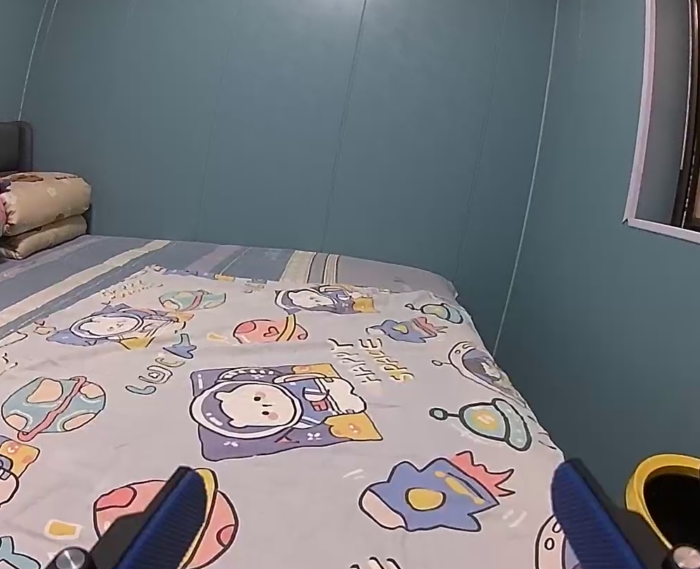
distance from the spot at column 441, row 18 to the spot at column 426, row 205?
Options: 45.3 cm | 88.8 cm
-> 88.8 cm
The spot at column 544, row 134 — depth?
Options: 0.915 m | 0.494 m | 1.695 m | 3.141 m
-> 1.695 m
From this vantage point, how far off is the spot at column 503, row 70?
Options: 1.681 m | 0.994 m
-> 1.681 m
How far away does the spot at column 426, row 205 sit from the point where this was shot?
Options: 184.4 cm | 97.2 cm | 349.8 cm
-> 184.4 cm
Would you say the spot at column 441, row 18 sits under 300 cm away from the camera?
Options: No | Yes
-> Yes
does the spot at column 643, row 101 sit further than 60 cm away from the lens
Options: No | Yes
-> Yes
